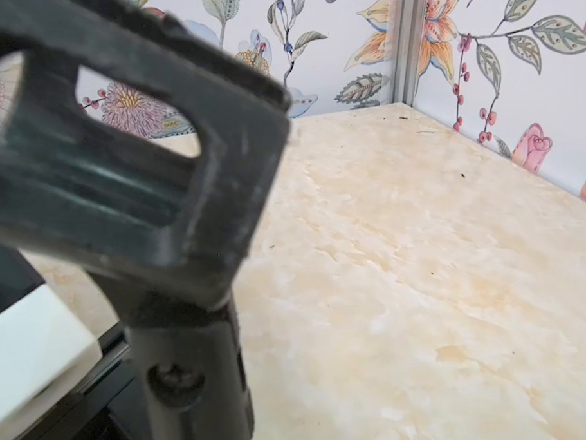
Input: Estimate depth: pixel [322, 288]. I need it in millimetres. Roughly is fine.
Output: 348 mm.
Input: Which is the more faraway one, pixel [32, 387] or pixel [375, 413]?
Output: Pixel [375, 413].
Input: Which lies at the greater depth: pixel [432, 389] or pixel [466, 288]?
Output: Pixel [466, 288].
